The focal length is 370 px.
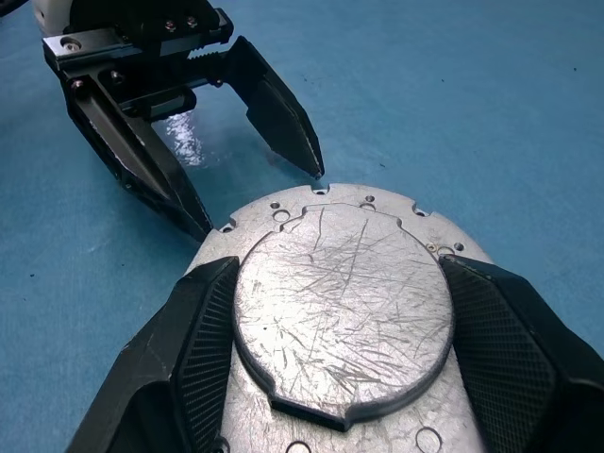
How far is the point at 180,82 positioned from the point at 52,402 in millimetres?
133

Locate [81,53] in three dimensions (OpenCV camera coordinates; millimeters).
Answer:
(-73, -58, 123)

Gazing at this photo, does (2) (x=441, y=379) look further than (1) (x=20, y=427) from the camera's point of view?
No

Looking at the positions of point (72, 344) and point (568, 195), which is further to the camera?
point (568, 195)

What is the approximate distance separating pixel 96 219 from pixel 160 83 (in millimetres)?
72

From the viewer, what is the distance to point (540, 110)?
234mm

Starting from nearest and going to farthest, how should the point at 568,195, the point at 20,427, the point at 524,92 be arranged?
the point at 20,427 → the point at 568,195 → the point at 524,92

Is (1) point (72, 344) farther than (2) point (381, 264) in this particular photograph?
Yes

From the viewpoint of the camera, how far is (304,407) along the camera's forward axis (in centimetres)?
7.6

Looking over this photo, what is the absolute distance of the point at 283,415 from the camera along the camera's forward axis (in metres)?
0.08

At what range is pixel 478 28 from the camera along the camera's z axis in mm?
306

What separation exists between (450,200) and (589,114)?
0.13m

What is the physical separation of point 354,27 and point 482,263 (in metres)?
0.28

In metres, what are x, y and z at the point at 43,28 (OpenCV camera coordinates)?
(-0.095, -0.074, 0.137)

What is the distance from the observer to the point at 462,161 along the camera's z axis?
0.668 feet

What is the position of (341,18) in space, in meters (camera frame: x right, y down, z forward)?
(0.037, -0.180, 0.319)

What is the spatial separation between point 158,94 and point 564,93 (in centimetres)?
25.7

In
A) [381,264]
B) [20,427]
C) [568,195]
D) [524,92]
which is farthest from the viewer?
[524,92]

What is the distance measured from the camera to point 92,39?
0.420 ft

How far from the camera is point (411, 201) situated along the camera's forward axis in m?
0.13

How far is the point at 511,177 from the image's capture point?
196mm

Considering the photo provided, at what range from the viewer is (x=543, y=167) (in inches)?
7.90

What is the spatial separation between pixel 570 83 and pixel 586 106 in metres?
0.03
